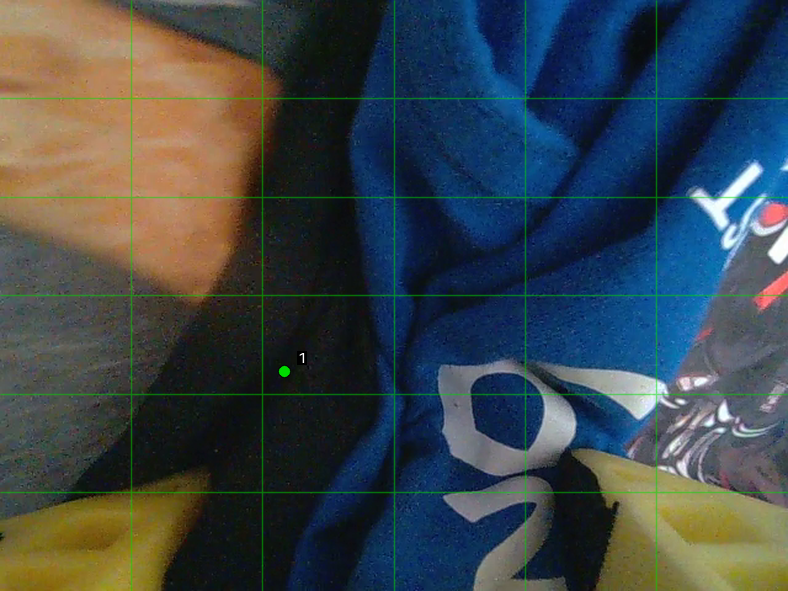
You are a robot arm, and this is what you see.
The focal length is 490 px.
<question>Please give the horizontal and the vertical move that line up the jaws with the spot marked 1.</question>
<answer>20 mm left and 21 mm up to line up with the spot marked 1.</answer>
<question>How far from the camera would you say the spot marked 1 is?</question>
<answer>Close to 89 mm.</answer>
